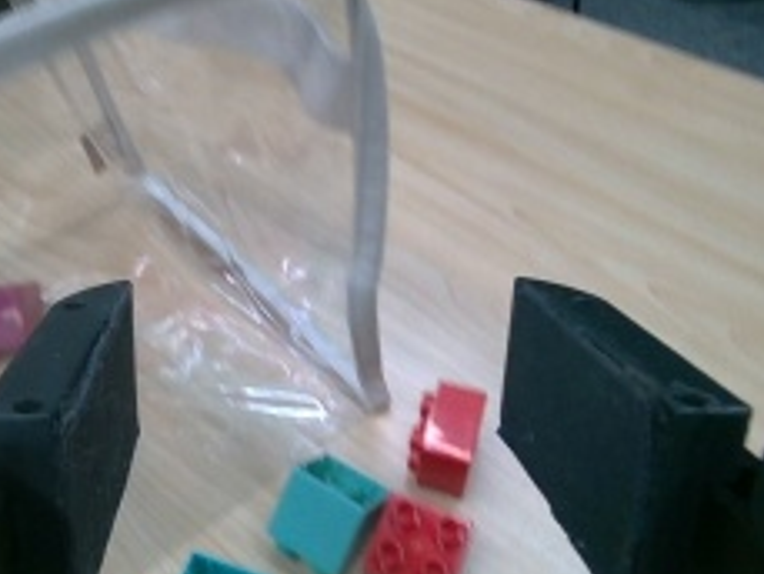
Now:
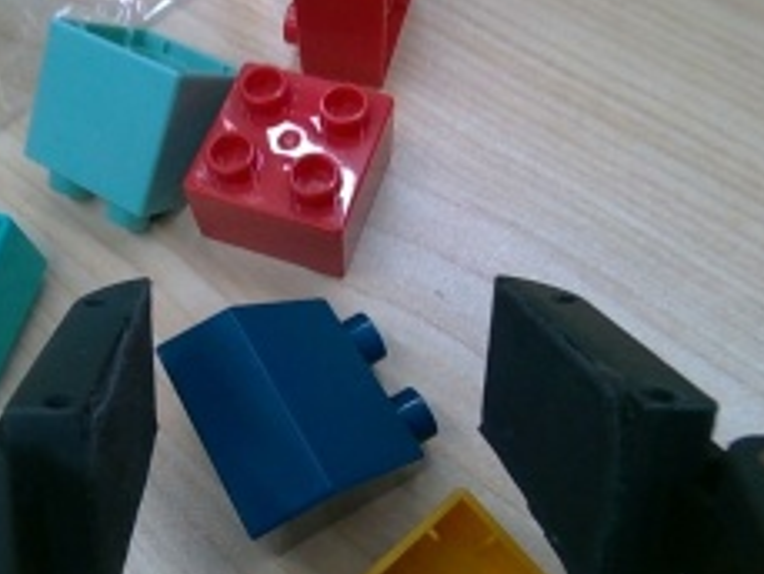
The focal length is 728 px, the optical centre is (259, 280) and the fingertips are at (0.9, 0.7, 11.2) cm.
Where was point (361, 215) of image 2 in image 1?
out of view
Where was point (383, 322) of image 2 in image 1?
out of view
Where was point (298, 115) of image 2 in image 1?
[425, 534]
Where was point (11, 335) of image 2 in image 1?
out of view
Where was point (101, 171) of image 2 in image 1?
[310, 547]
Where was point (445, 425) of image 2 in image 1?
out of view
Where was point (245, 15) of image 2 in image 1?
[379, 441]
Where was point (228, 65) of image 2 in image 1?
[374, 481]
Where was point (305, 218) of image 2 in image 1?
out of view
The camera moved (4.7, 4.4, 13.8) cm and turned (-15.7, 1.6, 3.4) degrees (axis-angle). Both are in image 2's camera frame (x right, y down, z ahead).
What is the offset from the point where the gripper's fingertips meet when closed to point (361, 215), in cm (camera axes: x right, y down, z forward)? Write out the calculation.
Same point in image 1: out of view, so can't triangulate
Depth by eye ~ 14.1 cm
Right of the camera = (x - centre x) * depth / focal length = (361 - 259) * 14.1 / 728 = 2.0 cm
Down from the camera = (y - centre y) * depth / focal length = (215 - 280) * 14.1 / 728 = -1.3 cm
Offset = (right, down, depth) - fingertips = (2.0, -1.3, 14.1) - (0.9, 0.7, 11.2) = (1.1, -2.0, 2.9) cm
Between the fingers? no
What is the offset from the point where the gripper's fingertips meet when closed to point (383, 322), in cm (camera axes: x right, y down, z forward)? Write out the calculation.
Same point in image 1: out of view, so can't triangulate
Depth by eye ~ 13.9 cm
Right of the camera = (x - centre x) * depth / focal length = (383 - 259) * 13.9 / 728 = 2.4 cm
Down from the camera = (y - centre y) * depth / focal length = (322 - 280) * 13.9 / 728 = 0.8 cm
Offset = (right, down, depth) - fingertips = (2.4, 0.8, 13.9) - (0.9, 0.7, 11.2) = (1.5, 0.1, 2.7) cm
Between the fingers? no
